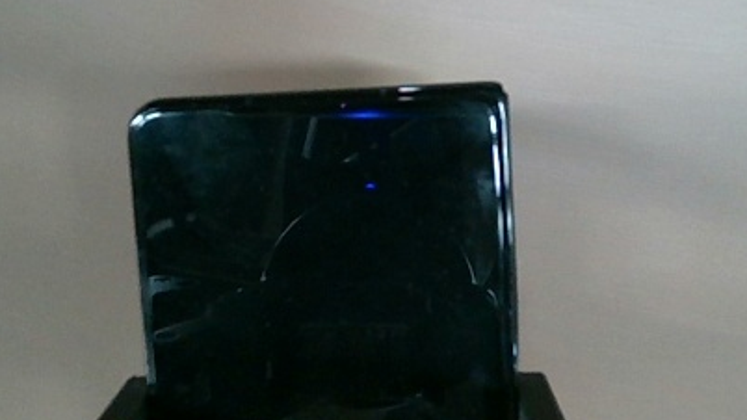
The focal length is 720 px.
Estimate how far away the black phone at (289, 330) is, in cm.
13.6
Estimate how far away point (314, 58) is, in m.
0.180
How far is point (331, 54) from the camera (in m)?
0.180
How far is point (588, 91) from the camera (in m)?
0.186
